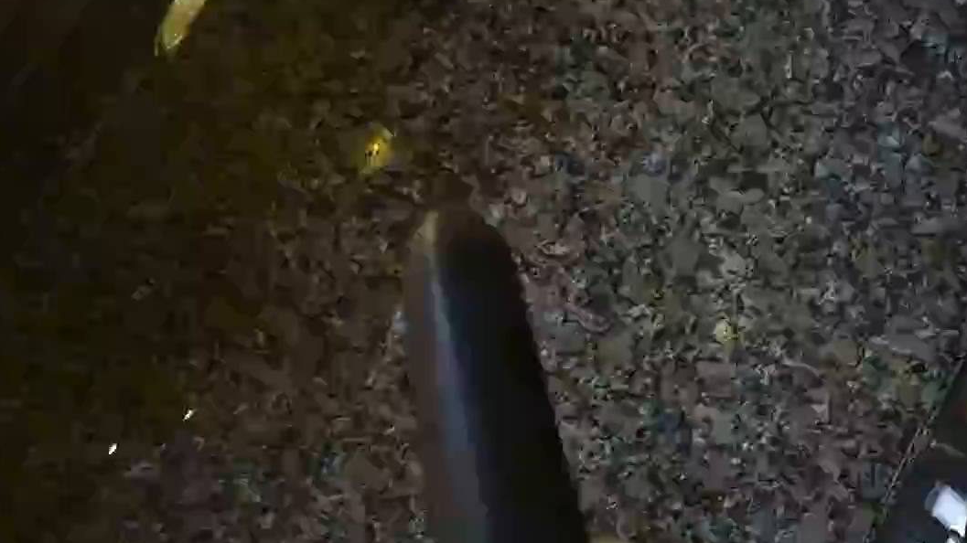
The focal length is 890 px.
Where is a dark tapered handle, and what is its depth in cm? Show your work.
Pixel: (502, 504)
Endpoints: (431, 535), (576, 494)
Size in pixels = √((576 - 431)² + (535 - 494)²) = 151 px
True size ≈ 1.8 cm
Distance = focal length · true size / size in pixels = 890 · 1.8 / 151 = 10.6 cm
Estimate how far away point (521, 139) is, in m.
0.523
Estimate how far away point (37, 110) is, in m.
0.498
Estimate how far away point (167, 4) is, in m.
0.504
